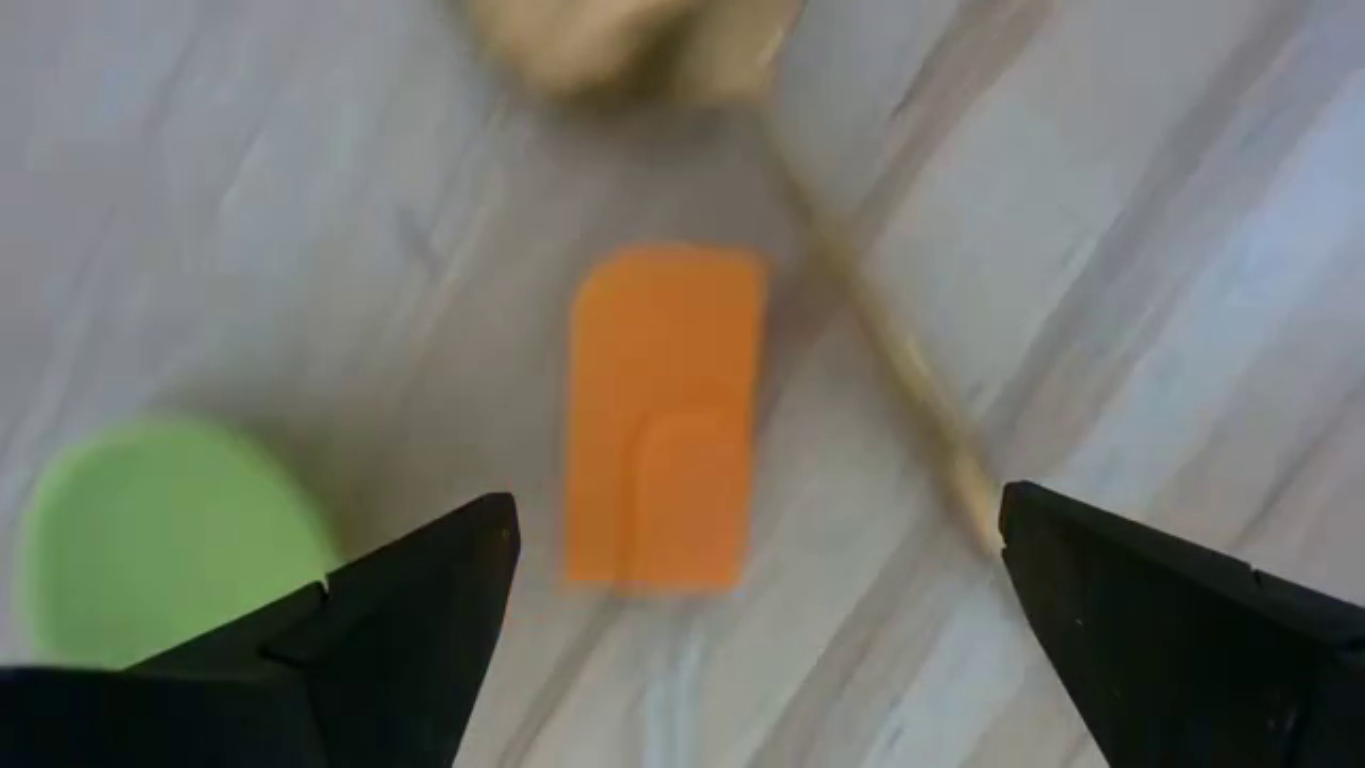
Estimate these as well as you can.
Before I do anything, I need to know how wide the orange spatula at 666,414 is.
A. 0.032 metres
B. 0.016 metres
A
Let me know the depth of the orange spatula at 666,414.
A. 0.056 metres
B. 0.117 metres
B
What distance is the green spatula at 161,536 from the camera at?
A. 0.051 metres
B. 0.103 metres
B
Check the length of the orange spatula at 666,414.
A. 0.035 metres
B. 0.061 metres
B
